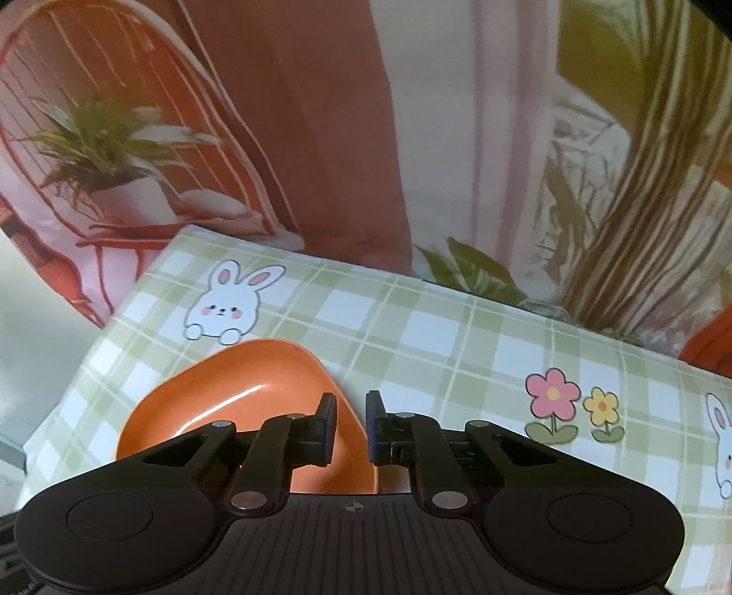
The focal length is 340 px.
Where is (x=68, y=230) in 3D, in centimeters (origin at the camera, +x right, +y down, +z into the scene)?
(-48.3, -14.4, 42.4)

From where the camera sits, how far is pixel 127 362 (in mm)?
261

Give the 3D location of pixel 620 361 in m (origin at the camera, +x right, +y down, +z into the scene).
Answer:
(0.208, 0.036, 0.203)

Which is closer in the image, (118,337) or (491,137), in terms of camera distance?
(491,137)

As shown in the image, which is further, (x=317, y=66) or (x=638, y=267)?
(x=638, y=267)

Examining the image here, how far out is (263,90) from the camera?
0.188 metres

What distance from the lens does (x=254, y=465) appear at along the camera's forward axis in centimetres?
6.7

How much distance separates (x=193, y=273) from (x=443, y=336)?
0.802 feet

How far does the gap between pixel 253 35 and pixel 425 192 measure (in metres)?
0.161

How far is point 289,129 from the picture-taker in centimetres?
21.7

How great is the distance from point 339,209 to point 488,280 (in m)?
0.144

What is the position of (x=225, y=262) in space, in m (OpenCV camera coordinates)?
(-0.124, -0.052, 0.321)

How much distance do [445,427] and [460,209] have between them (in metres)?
0.151

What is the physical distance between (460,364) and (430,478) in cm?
17.1

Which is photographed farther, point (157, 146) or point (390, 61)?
point (157, 146)

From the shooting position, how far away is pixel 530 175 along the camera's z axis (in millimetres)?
181

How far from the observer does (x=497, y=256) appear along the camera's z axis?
0.257m

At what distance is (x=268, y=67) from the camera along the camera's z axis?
17.0cm

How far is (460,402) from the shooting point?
0.676 ft

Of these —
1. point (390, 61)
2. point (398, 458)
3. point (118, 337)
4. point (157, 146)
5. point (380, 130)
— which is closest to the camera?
point (398, 458)

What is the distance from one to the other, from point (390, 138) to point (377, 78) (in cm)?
4.5

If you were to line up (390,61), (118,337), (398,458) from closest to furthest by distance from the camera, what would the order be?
(398,458) → (390,61) → (118,337)

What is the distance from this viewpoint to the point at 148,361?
0.847 feet
